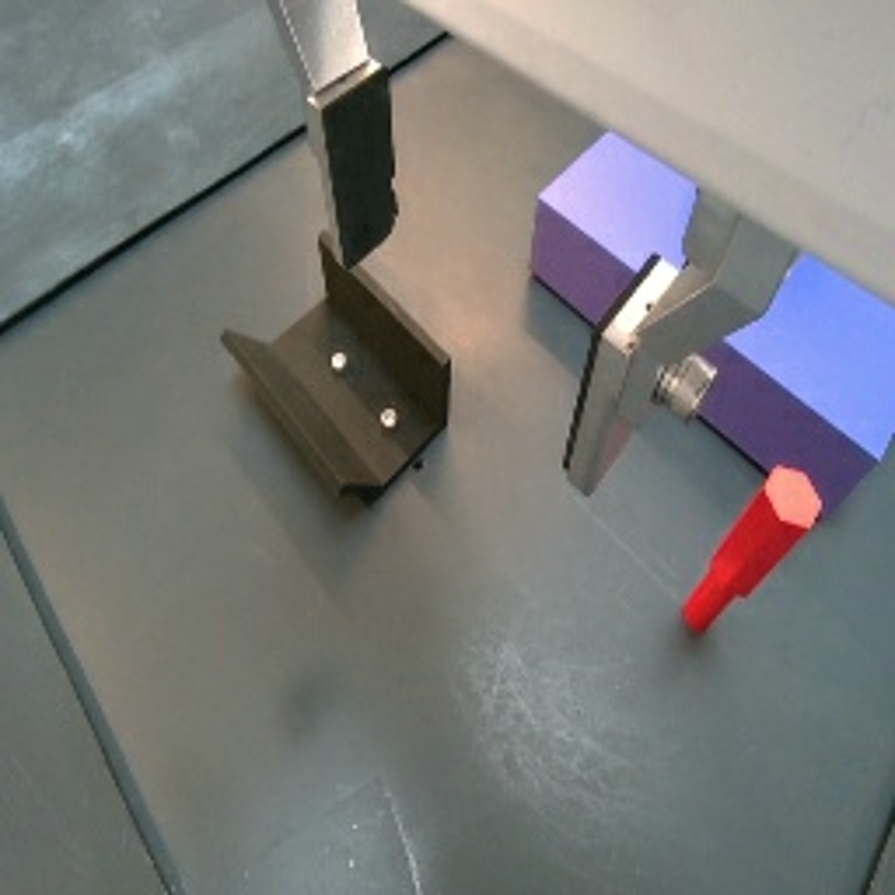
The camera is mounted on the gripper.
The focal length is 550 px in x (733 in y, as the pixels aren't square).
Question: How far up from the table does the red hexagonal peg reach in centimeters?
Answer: 10 centimeters

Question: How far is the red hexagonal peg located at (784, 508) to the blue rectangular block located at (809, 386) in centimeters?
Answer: 12 centimeters

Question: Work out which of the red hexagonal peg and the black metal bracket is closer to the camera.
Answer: the red hexagonal peg

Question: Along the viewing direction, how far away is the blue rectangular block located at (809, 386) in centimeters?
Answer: 30 centimeters

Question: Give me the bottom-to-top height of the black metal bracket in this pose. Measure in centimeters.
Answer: 5 centimeters

